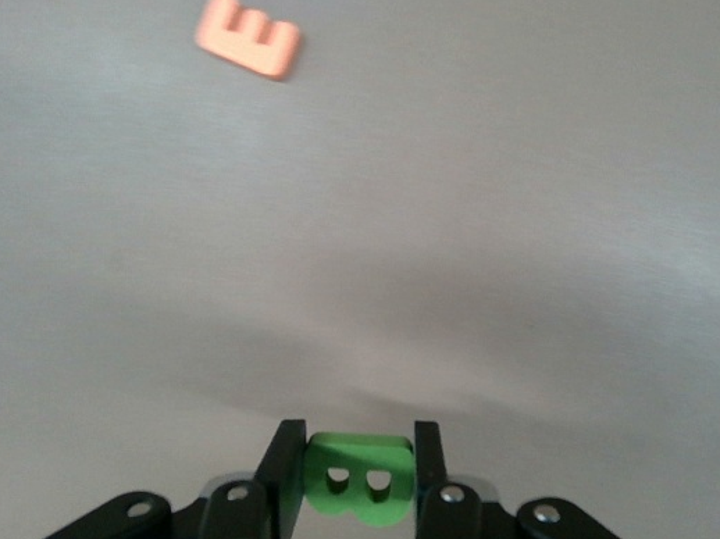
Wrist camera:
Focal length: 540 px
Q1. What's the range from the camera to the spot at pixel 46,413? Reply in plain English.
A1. The spot at pixel 46,413 sits 8.8 inches from the camera.

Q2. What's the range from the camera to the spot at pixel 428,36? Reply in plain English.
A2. The spot at pixel 428,36 sits 7.9 inches from the camera.

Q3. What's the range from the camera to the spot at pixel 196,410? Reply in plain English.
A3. The spot at pixel 196,410 sits 8.7 inches from the camera.

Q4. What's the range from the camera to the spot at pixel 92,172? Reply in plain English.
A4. The spot at pixel 92,172 sits 8.4 inches from the camera.

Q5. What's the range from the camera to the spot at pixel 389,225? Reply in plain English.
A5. The spot at pixel 389,225 sits 8.2 inches from the camera.

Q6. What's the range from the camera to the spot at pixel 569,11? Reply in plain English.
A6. The spot at pixel 569,11 sits 7.7 inches from the camera.

